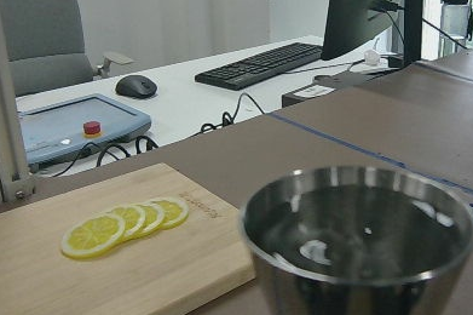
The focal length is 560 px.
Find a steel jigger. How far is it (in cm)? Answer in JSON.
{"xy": [362, 248], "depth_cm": 16.2}
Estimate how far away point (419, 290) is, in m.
0.12
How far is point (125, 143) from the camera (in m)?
1.03
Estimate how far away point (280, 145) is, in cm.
77.9
